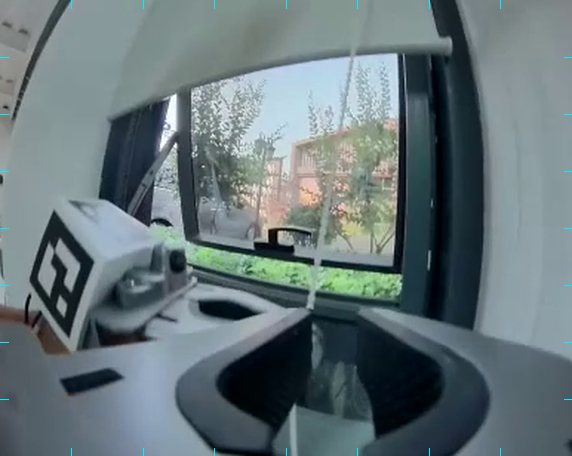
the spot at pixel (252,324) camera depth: 92 millimeters
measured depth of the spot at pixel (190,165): 692 millimeters
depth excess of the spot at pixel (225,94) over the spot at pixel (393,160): 162 millimeters
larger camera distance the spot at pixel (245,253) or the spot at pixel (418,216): The spot at pixel (245,253)
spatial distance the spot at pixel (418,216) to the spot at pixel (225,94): 605 millimeters
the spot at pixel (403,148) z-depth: 388 millimeters
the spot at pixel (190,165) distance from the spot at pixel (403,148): 622 millimeters
